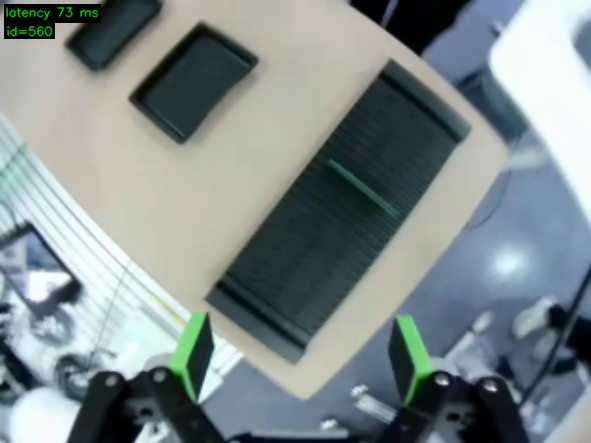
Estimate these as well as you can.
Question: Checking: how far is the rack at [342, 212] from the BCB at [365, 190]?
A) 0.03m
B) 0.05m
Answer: B

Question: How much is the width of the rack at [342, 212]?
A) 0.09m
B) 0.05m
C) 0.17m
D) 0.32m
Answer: C

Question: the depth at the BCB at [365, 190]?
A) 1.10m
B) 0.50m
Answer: B

